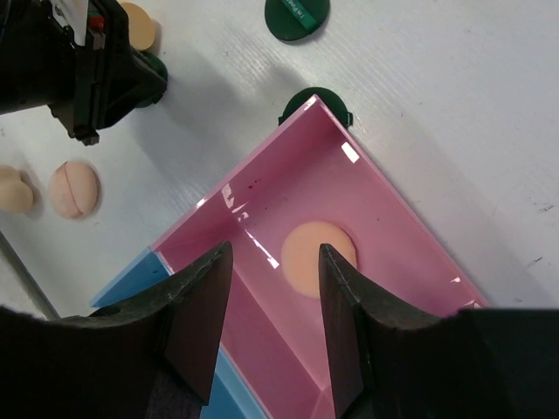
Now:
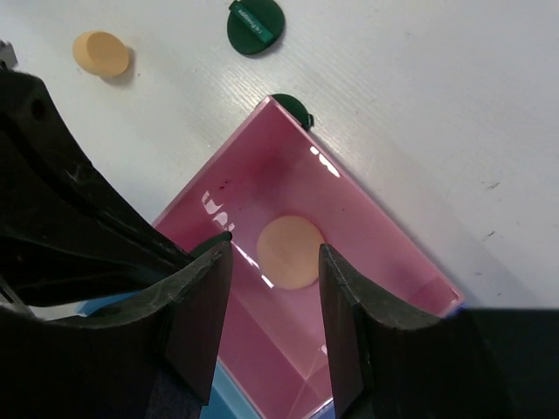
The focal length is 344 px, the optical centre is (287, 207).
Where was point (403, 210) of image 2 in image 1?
[443, 225]
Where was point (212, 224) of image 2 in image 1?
[235, 223]
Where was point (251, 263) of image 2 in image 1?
[274, 267]
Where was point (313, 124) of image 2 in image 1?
[352, 123]
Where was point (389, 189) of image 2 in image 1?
[429, 202]
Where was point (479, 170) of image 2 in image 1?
[533, 190]
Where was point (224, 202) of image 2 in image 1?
[249, 200]
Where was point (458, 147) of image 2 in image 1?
[512, 163]
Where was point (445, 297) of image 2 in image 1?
hidden
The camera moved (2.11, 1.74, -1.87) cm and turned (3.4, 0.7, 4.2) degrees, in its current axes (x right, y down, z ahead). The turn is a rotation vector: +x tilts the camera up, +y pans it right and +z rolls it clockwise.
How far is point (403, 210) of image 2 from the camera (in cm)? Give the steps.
Same point in image 1: (443, 225)
Lens distortion: small
Corrected for the turn = (443, 225) rotated by (-3.4, -0.7, -4.2) degrees = (440, 234)
Parallax in x = 440 - 403 = 37 px
Pixels from centre = 440 - 287 = 153 px
Depth = (focal length * move right - pixels from centre * move ahead) / parallax = (344 * 2.11 - 153 * (-1.87)) / 37 = (725.84 - (-286.11)) / 37 = 1011.95 / 37 = 27.4 cm
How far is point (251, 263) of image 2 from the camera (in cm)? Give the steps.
Same point in image 1: (274, 267)
Lens distortion: small
Corrected for the turn = (274, 267) rotated by (-3.4, -0.7, -4.2) degrees = (275, 289)
Parallax in y = 289 - 263 = 26 px
Pixels from centre = 289 - 207 = 82 px
Depth = (focal length * move down - pixels from centre * move ahead) / parallax = (344 * 1.74 - 82 * (-1.87)) / 26 = (598.56 - (-153.34)) / 26 = 751.9 / 26 = 28.9 cm
